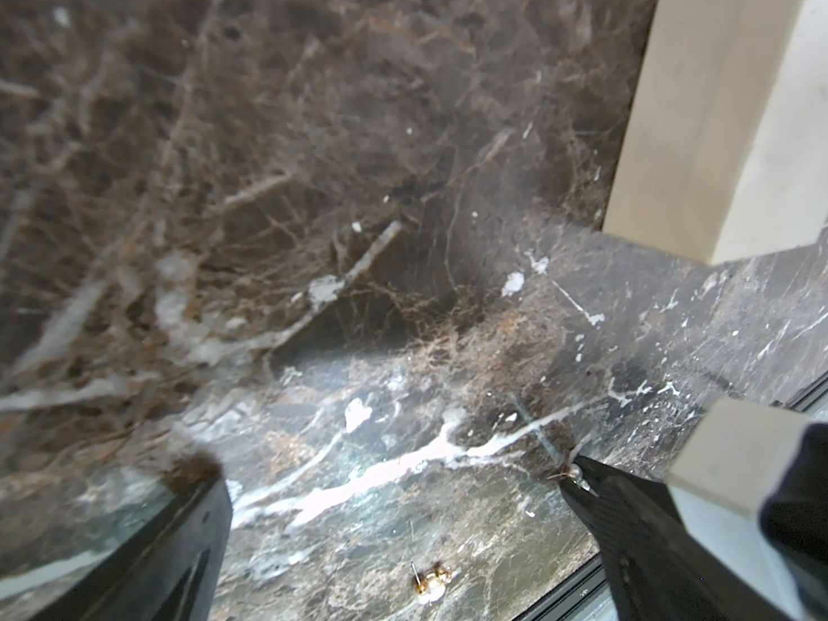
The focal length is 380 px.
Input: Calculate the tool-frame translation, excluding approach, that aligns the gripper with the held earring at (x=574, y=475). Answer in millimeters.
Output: right: 89 mm; down: 87 mm
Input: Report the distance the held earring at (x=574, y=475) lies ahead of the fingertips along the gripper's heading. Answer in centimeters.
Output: 7.4 cm
